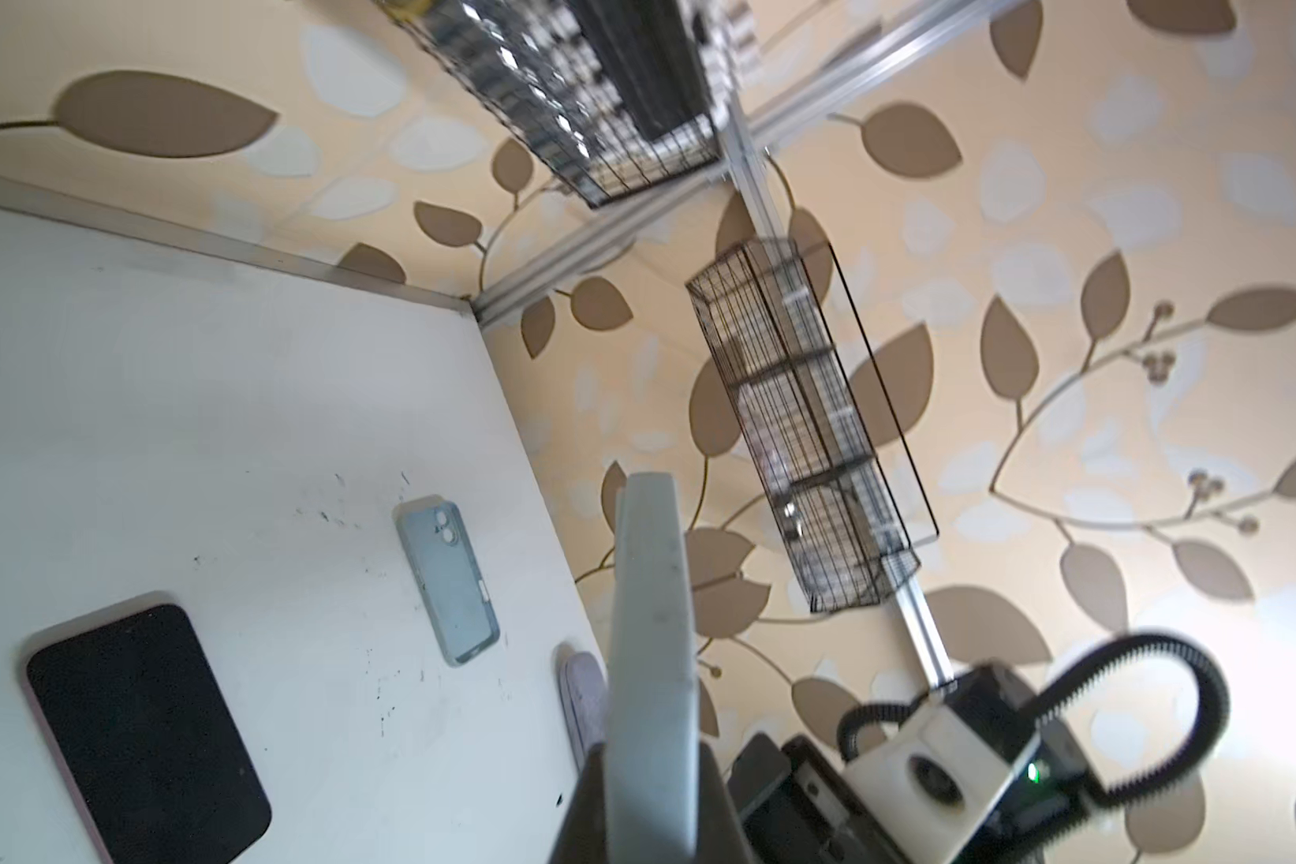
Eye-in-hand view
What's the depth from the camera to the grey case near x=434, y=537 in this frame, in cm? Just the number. 53.6
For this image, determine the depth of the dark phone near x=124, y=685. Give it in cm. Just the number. 29.3
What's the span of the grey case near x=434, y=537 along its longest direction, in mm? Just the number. 155
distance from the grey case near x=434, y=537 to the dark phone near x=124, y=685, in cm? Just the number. 25.8
